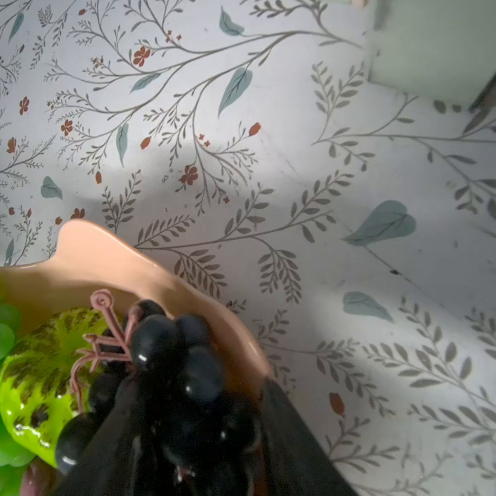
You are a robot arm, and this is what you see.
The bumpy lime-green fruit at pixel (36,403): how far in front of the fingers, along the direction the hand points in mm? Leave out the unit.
22
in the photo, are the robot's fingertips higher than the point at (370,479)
yes
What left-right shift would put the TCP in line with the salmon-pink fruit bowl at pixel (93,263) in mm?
63 to the left
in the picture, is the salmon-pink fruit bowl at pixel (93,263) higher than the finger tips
yes
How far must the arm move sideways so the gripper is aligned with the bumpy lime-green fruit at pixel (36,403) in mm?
78 to the left
